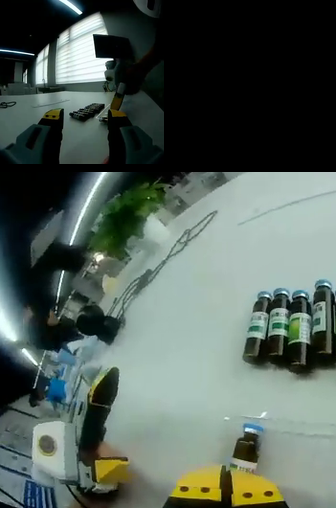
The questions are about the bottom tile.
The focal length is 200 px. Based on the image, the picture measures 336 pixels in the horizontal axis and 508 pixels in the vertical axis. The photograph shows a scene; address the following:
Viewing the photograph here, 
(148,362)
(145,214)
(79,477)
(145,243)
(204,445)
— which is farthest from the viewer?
(145,243)

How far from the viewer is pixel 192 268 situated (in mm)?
367

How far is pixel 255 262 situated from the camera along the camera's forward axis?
0.225 meters

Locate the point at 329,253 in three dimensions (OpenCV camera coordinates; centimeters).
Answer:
(14.6, -9.4, 13.9)

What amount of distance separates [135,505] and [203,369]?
0.704 feet

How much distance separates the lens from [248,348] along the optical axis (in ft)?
0.489

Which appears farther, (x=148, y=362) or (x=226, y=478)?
(x=148, y=362)

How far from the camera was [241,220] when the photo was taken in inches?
12.89

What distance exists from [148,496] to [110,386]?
144 millimetres

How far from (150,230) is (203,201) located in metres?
0.253

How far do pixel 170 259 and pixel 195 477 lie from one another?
0.525m

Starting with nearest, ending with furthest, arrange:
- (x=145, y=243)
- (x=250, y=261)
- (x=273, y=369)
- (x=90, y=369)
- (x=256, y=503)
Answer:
(x=256, y=503) < (x=273, y=369) < (x=250, y=261) < (x=90, y=369) < (x=145, y=243)

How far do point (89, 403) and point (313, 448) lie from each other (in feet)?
0.681

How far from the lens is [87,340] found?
749mm

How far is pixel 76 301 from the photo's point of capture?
18.020ft

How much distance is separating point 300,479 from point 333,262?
0.188 m

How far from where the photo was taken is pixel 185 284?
1.168ft

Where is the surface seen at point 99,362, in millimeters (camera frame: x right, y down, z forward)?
(-236, 64, 656)

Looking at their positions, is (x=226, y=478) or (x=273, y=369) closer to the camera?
(x=226, y=478)

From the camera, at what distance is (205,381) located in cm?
20.0

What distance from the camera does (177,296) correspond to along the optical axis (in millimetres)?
355

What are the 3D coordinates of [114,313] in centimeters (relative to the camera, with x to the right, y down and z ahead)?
(-21.9, -10.9, 79.2)

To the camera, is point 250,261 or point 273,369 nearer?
point 273,369
